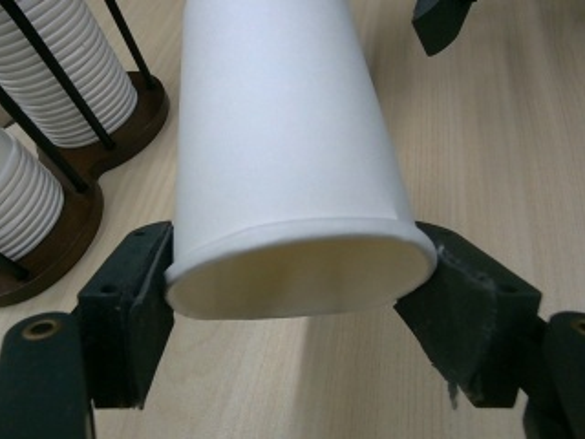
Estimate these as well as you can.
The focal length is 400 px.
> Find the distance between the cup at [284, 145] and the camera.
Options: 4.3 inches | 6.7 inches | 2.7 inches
2.7 inches
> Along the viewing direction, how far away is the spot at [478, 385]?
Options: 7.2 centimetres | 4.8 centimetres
7.2 centimetres
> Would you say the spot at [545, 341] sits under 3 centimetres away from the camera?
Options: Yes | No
No
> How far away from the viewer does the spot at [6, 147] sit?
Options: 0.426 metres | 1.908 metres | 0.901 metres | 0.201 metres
0.201 metres
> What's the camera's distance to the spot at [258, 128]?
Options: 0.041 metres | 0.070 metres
0.070 metres
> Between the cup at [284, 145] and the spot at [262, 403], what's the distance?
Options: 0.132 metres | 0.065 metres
0.132 metres
